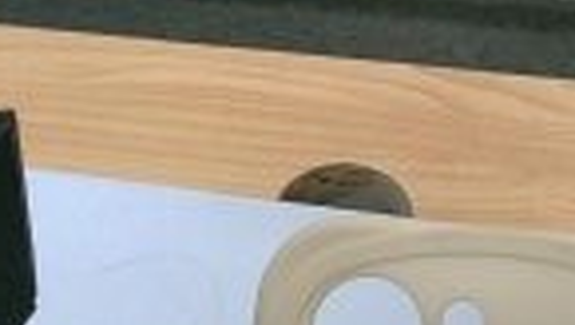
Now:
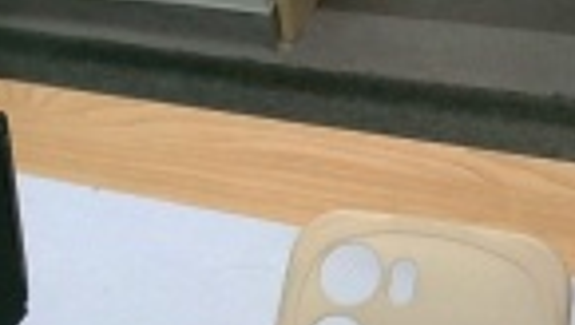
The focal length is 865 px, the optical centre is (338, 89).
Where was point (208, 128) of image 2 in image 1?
[76, 58]
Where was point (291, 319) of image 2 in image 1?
out of view
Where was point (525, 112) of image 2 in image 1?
[413, 8]
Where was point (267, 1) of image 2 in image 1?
out of view
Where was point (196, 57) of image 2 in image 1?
out of view
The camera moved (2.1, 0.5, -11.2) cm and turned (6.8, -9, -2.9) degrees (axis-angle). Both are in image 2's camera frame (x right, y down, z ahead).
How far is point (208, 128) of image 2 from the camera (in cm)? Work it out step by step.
Same point in image 1: (76, 58)
Lens distortion: small
Corrected for the turn = (76, 58) rotated by (-6.8, 9, 2.9) degrees = (218, 151)
Disparity in y = 151 - 128 = 23 px
Pixels from centre = 151 - 89 = 62 px
Depth = (focal length * move down - pixels from centre * move ahead) / disparity = (865 * 0.5 - 62 * (-11.2)) / 23 = (432.5 - (-694.4)) / 23 = 1126.9 / 23 = 49.0 cm
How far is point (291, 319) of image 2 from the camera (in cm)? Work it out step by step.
Same point in image 1: out of view, so can't triangulate
Estimated depth ~ 24.8 cm
